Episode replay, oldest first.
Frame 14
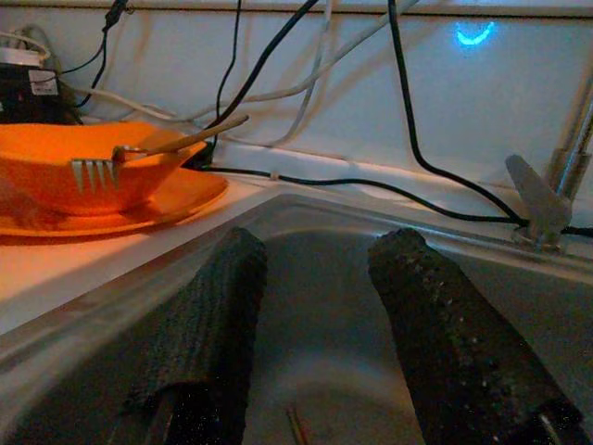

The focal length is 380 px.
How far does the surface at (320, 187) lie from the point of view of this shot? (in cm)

44.5 cm.

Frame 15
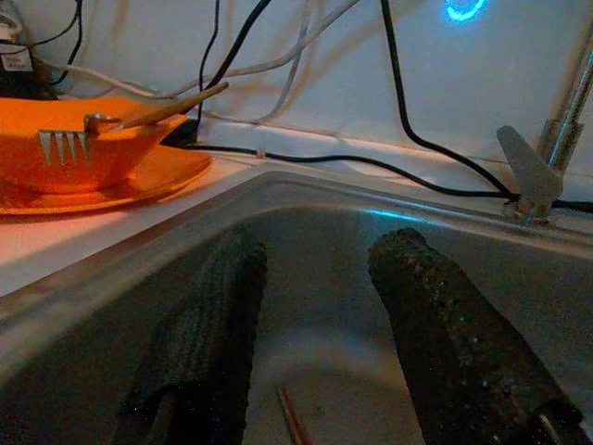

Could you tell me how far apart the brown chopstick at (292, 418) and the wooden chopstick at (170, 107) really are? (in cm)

27.2 cm.

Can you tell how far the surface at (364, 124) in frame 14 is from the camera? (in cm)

41.7 cm.

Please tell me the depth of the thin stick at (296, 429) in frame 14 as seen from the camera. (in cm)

33.4 cm.

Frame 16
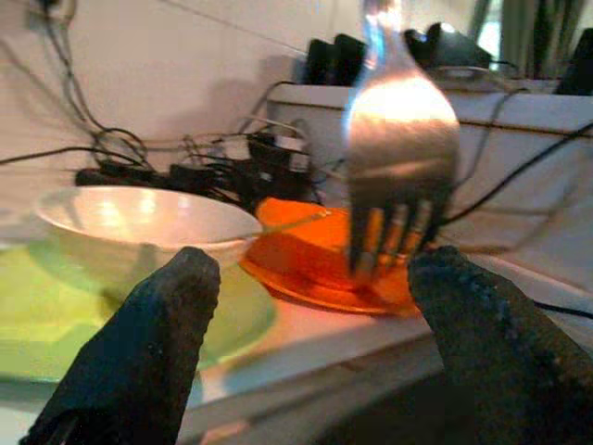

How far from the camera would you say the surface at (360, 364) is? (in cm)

26.1 cm.

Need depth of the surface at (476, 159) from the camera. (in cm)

46.3 cm.

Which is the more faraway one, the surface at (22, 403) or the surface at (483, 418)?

The surface at (22, 403).

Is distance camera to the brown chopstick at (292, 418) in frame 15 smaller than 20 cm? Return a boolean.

False

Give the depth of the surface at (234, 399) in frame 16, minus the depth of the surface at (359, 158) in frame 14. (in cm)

-23.2 cm.

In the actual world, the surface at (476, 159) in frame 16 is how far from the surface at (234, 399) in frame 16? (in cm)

40.5 cm.

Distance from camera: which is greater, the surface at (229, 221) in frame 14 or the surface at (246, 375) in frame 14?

The surface at (229, 221) in frame 14.

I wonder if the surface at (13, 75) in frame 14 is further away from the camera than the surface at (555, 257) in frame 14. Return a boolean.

True

